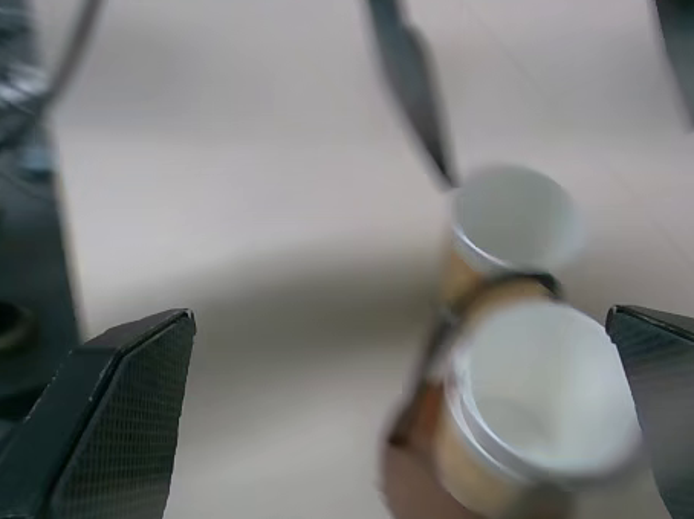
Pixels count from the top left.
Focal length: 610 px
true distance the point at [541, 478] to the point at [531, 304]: 7cm
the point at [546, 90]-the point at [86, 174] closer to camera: The point at [86, 174]
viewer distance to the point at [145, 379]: 8cm
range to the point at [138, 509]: 8cm
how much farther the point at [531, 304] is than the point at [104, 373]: 18cm
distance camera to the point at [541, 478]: 22cm
